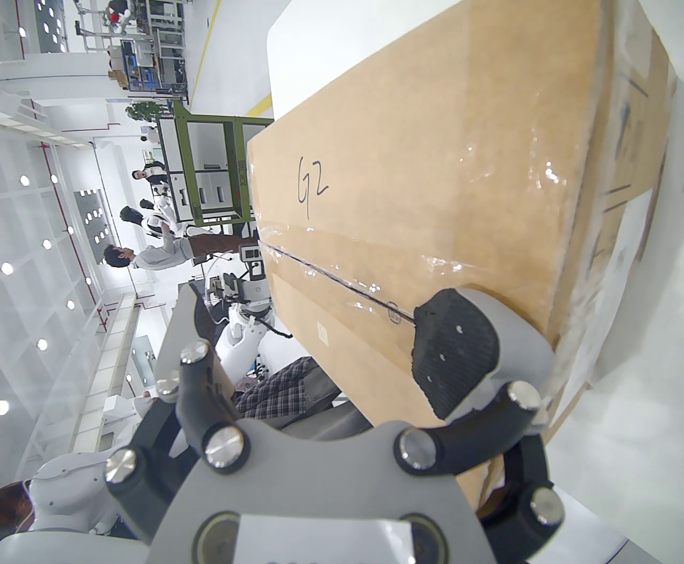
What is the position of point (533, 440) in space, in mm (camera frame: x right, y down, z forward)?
(59, 48, 68)

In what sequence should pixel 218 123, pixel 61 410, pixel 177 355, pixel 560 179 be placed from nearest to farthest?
pixel 560 179 < pixel 177 355 < pixel 218 123 < pixel 61 410

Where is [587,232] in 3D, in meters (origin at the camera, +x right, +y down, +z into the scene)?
(0.077, -0.012, 0.070)

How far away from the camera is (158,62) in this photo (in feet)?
13.347

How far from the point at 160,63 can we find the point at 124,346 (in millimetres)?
5243

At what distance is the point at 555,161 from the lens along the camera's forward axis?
0.063 meters

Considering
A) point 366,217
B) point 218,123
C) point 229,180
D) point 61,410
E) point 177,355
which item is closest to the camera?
point 177,355

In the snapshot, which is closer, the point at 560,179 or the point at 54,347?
the point at 560,179

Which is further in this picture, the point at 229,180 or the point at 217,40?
the point at 217,40

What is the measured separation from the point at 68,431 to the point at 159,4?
6879mm

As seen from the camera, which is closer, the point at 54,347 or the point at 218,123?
the point at 218,123

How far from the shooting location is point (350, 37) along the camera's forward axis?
0.329 metres

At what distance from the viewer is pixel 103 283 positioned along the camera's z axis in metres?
5.211

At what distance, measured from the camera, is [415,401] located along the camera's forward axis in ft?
0.456

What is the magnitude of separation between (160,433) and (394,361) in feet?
0.370

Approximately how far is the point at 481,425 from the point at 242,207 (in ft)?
6.035

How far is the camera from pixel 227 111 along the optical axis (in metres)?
2.890

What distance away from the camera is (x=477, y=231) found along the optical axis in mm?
85

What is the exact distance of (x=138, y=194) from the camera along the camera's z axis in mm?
5091

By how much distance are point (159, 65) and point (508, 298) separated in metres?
6.164

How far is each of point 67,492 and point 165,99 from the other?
19.836 feet

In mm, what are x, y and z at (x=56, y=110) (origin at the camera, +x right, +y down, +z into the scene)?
(-5037, -3021, 4257)

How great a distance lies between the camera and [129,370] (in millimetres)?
4834
